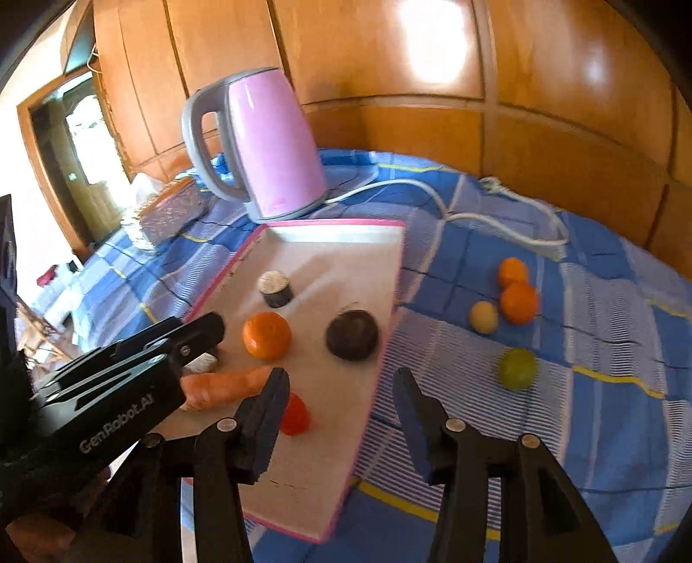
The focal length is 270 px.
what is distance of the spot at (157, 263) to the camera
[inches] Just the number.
16.0
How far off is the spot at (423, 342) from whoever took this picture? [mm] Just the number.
213
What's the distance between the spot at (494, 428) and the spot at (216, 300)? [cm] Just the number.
28.5
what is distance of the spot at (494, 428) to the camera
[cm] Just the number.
15.1
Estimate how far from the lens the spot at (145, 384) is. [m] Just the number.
0.066
